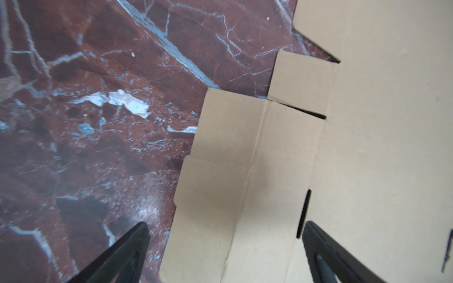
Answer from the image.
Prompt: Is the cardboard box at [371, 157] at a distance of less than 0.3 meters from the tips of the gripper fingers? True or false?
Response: true

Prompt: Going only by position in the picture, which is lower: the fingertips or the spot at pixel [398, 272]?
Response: the spot at pixel [398, 272]

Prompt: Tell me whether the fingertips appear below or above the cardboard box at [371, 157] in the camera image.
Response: below

